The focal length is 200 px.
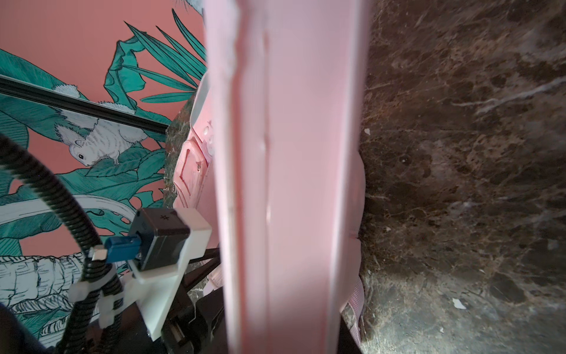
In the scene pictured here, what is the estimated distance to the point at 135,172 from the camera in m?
0.73

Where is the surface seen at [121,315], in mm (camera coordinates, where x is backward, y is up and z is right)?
(-146, -91, -117)

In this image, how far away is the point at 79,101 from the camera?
0.65 metres

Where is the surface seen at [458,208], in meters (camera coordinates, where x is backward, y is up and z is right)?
(-0.157, -0.018, 0.141)

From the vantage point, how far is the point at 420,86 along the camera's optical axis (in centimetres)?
18.4

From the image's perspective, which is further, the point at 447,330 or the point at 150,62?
the point at 150,62

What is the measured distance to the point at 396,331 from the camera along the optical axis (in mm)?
178

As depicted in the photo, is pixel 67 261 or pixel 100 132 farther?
pixel 100 132

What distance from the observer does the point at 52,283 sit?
540 millimetres

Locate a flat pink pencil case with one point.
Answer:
[291, 153]

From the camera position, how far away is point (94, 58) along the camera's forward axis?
0.52 metres

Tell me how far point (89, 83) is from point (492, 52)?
0.88 metres

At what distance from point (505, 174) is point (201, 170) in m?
0.38

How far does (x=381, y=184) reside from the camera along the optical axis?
199 mm

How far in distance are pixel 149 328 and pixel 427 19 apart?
34.9cm

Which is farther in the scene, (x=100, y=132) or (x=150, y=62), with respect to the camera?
(x=100, y=132)

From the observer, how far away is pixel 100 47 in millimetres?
496

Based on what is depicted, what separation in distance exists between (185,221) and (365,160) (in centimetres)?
18.1
